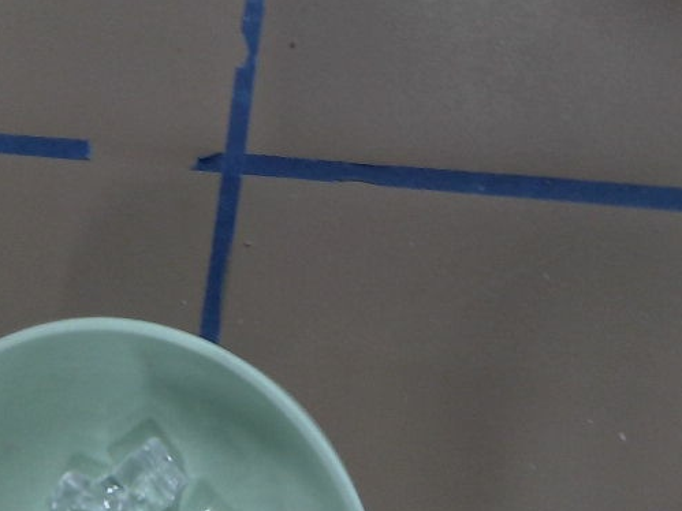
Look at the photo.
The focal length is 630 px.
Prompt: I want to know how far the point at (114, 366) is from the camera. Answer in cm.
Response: The point at (114, 366) appears at a camera distance of 19.3 cm.

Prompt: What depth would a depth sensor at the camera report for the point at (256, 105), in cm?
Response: From the viewpoint of this photo, the point at (256, 105) is 29.0 cm away.

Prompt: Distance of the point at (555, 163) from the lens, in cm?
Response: Looking through the camera, the point at (555, 163) is about 27.4 cm away.

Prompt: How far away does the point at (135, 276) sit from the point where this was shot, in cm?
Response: The camera sees the point at (135, 276) at a depth of 29.3 cm.

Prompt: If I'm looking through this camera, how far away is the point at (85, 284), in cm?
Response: The point at (85, 284) appears at a camera distance of 29.5 cm.

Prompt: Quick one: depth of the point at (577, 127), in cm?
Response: The point at (577, 127) has a depth from the camera of 27.4 cm.

